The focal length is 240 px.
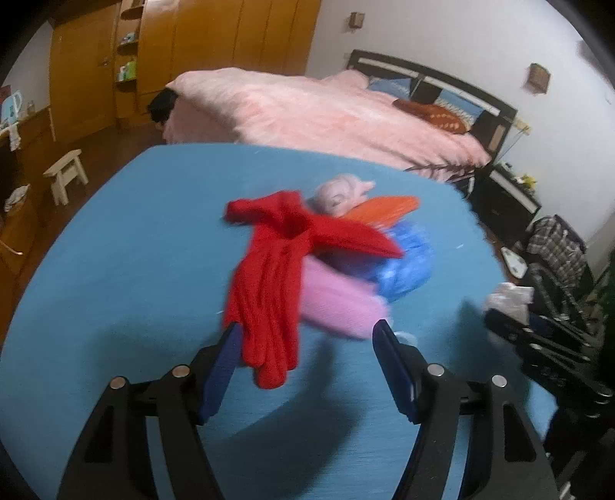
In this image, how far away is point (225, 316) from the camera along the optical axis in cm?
14.4

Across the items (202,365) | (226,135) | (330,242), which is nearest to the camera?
(202,365)

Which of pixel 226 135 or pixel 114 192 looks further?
pixel 226 135

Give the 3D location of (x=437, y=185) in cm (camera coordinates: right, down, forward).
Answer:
(25.8, -15.1, 39.8)

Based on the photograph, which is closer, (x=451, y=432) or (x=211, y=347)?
(x=451, y=432)

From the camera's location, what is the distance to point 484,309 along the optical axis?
0.165m

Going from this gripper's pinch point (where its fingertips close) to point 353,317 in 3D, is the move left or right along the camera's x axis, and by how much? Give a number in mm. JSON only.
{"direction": "right", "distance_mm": 29}

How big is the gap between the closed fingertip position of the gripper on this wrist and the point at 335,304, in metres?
0.026

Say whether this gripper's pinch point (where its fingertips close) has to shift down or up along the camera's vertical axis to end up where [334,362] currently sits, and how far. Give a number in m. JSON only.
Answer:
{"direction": "down", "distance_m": 0.030}

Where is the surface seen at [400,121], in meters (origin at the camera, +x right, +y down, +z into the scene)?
(0.364, -0.552, 0.755)

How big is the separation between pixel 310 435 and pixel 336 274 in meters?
0.106

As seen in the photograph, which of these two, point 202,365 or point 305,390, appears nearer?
point 202,365

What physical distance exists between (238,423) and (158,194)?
0.822ft

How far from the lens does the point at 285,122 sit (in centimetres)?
45.2

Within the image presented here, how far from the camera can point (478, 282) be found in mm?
228

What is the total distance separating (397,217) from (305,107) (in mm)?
483

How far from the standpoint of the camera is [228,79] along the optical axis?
79.3 centimetres

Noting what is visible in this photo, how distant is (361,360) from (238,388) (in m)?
0.082

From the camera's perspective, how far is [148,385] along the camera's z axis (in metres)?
0.064

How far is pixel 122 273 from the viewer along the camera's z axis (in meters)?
0.152

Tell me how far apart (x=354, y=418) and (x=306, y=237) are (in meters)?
0.122

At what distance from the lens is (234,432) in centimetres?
10.2

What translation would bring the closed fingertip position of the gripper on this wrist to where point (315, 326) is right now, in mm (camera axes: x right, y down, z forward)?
(6, 9, 28)

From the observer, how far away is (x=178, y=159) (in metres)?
0.291

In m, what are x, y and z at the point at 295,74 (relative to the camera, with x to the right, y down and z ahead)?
(-0.181, -2.675, 2.577)

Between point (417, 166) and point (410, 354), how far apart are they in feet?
2.788

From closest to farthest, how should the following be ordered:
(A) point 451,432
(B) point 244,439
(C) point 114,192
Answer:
(A) point 451,432
(B) point 244,439
(C) point 114,192
